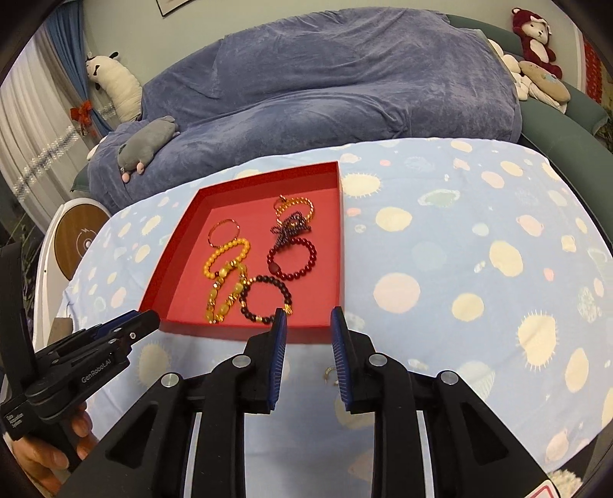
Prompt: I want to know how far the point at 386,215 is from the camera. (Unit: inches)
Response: 11.8in.

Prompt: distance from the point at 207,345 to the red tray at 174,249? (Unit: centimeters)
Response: 15.5cm.

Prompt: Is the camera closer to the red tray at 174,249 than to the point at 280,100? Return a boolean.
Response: True

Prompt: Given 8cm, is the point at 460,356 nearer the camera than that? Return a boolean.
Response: False

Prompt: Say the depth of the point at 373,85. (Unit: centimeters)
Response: 86.6cm.

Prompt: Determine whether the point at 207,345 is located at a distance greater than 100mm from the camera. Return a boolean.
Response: True

